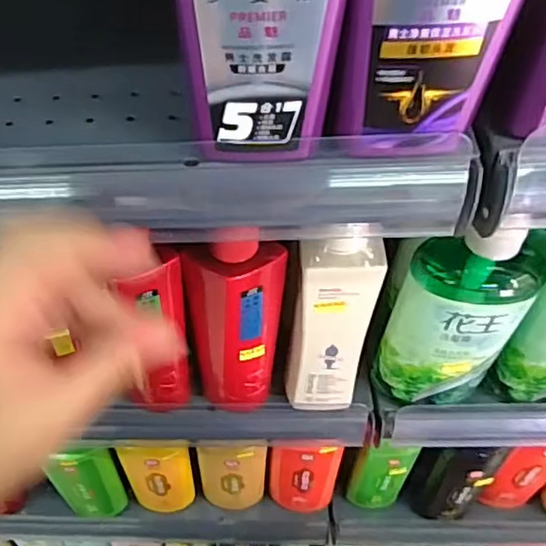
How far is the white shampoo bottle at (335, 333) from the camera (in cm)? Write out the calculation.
Edge pixels: (346, 235), (327, 411)
Actual span ≈ 14.3 cm
Span in the image = sqrt((346 - 327)^2 + (411 - 235)^2) = 177 px
Focal length ≈ 580 px
Depth = focal length * actual span / span in the image = 580 * 14.3 / 177 = 46.9 cm
